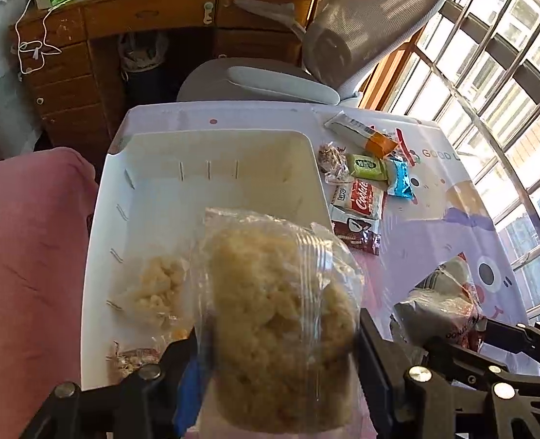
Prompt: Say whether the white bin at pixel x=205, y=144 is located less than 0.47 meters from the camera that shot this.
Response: Yes.

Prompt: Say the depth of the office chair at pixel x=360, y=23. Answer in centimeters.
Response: 64.6 centimeters.

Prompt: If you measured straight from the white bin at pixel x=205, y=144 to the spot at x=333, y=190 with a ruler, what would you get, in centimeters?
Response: 19.4 centimeters.

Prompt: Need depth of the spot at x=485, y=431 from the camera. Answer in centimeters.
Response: 4.8 centimeters.

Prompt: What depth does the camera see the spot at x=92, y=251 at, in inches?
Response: 9.7 inches.

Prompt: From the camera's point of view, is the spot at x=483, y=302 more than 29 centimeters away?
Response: Yes.

